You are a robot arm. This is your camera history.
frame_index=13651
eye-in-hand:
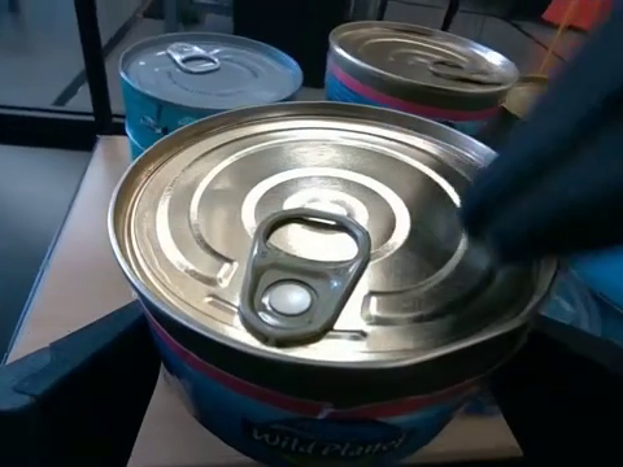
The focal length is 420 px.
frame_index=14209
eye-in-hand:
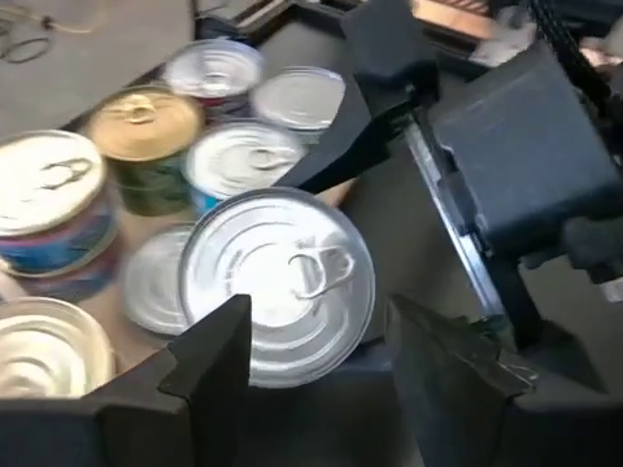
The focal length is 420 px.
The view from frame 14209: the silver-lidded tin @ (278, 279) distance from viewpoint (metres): 0.174
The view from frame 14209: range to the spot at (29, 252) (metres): 0.230
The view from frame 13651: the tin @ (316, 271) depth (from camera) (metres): 0.075
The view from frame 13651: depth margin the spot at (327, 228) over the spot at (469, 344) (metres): 0.021
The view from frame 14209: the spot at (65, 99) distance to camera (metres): 1.779
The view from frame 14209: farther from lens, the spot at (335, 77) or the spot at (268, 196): spot at (335, 77)
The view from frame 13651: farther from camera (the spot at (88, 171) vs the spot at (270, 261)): spot at (88, 171)
